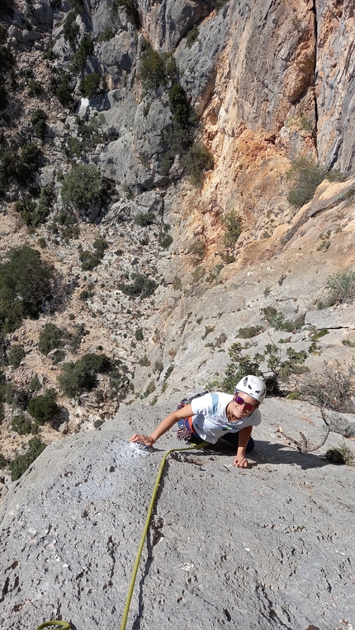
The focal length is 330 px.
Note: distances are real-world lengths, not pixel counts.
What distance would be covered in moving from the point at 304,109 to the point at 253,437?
40.3ft

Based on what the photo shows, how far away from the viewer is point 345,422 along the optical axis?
430 centimetres

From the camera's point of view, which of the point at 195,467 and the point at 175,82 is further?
the point at 175,82

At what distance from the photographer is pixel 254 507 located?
2.38 meters

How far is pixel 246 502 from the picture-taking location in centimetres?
242

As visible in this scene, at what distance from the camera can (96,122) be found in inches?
845

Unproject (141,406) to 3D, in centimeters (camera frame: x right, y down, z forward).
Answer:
(-51, 129, 461)

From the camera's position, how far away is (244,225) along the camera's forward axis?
13992 mm

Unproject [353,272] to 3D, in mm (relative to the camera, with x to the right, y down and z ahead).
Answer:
(4265, -1029, 7902)

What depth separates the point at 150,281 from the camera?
17.6m

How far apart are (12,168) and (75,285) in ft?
32.0

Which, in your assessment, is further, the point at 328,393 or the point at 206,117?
the point at 206,117

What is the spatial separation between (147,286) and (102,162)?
31.2 feet

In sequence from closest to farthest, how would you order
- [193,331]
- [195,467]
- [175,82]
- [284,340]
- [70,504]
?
[70,504], [195,467], [284,340], [193,331], [175,82]

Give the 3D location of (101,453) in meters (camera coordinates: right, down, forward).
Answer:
(-0.62, 1.14, 2.69)

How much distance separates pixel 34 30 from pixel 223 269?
23521mm

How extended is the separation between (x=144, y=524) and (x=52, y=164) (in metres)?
24.1

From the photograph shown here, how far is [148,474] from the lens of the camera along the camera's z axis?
8.22ft

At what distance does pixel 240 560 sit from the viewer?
197 cm

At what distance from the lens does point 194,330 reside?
11.8 m

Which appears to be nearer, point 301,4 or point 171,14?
point 301,4

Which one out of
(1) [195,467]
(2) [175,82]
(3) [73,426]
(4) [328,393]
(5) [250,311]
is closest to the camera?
(1) [195,467]

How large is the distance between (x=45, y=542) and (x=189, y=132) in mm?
18725
